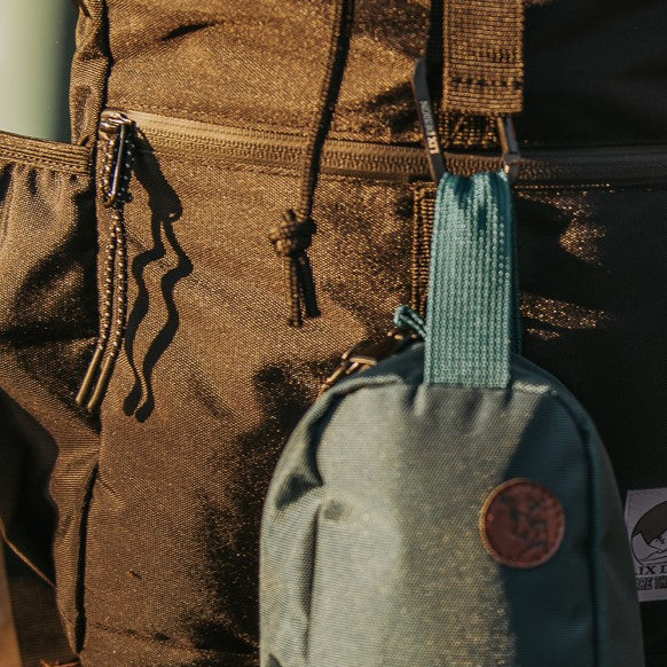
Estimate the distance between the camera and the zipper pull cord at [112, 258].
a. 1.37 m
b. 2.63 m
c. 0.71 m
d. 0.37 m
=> c
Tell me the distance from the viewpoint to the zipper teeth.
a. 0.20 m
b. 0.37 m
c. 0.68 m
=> c
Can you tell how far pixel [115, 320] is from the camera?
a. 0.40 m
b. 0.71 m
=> b
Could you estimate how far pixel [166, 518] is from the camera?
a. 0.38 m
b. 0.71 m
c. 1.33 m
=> b
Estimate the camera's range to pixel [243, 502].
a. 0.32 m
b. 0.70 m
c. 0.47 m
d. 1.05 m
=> b
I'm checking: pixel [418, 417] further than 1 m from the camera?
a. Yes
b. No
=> b
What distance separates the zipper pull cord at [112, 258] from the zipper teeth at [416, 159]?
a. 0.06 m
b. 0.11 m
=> b
